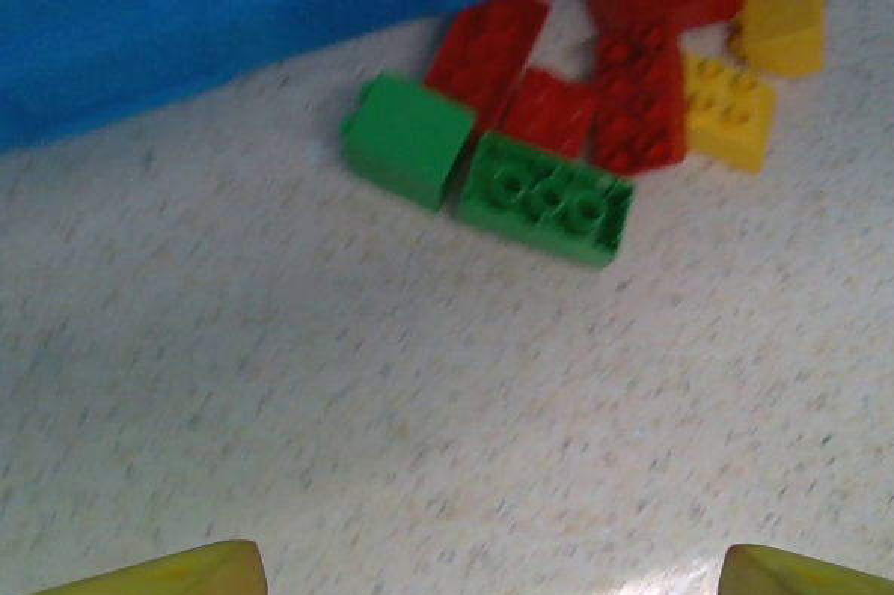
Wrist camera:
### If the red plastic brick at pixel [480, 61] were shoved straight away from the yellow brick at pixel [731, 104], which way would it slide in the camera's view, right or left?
Left.

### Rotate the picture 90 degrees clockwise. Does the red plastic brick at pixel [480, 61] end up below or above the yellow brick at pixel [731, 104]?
Above.

